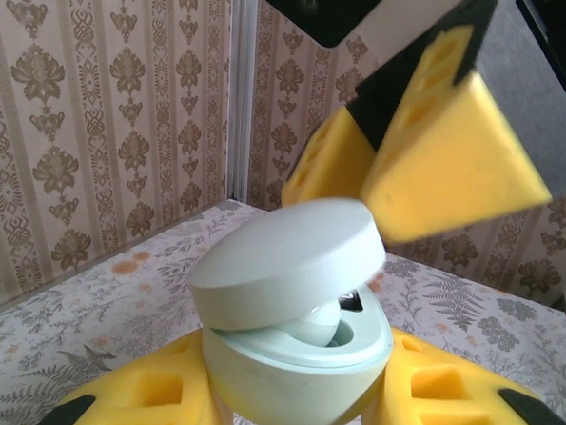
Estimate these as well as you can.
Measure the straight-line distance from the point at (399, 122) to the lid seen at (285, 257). 5.6 cm
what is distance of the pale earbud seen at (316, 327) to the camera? 6.5 cm
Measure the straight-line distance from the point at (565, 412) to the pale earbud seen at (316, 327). 54.4 cm
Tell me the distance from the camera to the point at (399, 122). 9.7 cm
